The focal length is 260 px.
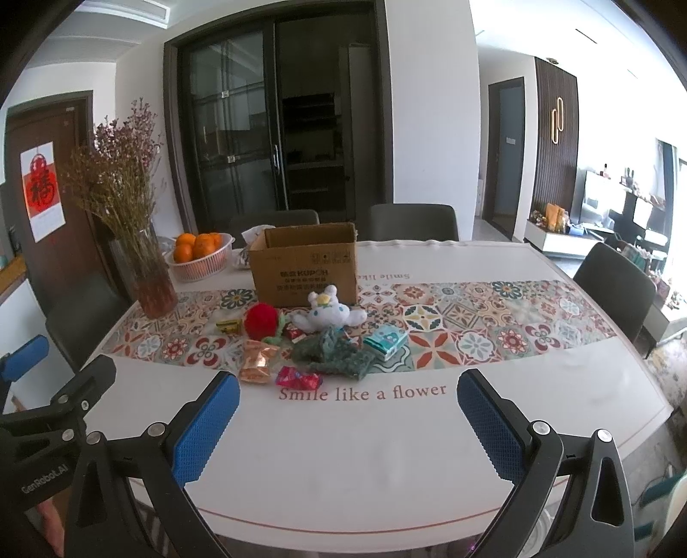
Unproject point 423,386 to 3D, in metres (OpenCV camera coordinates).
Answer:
(0.127, 0.152, 0.412)

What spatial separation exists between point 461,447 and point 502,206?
12.994 ft

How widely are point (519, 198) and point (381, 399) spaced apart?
3167 mm

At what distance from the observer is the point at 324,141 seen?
1680 mm

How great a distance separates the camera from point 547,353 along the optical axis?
1.419 ft

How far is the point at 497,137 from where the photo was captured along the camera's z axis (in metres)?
2.924

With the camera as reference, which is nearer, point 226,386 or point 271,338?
point 226,386

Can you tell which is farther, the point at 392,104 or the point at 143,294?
the point at 392,104

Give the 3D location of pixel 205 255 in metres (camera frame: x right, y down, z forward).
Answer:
(-0.444, -0.127, 0.735)

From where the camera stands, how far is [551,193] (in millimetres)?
2160

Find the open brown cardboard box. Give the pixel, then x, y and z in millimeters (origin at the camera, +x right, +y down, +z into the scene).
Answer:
[305,265], at (-87, -64, 552)

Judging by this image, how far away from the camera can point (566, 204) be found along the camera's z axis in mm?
2192

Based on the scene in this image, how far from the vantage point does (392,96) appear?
125.9cm

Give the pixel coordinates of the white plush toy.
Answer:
(328, 310)

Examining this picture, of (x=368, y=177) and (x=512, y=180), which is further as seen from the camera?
(x=512, y=180)

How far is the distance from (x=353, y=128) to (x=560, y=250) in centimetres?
236.7

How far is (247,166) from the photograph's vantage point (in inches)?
63.77

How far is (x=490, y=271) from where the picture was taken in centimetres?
72.6

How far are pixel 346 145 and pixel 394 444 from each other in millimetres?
1838
